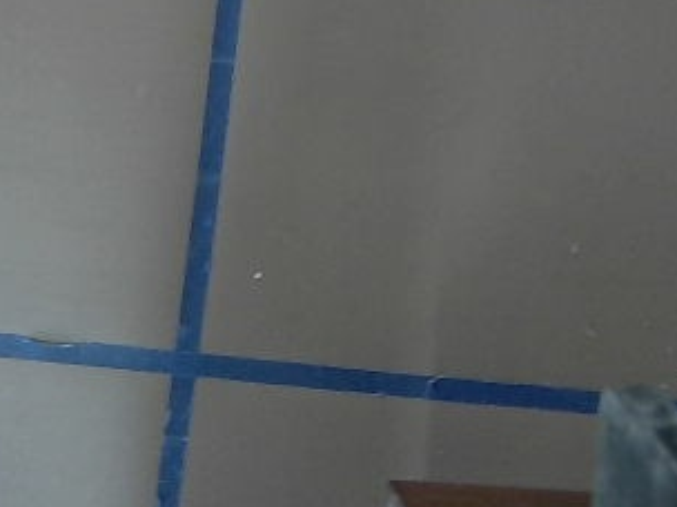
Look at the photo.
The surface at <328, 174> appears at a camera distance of forty-one centimetres.
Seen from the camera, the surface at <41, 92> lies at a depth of thirty-nine centimetres.
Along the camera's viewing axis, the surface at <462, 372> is forty-three centimetres out.
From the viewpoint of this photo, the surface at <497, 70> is forty-one centimetres away.
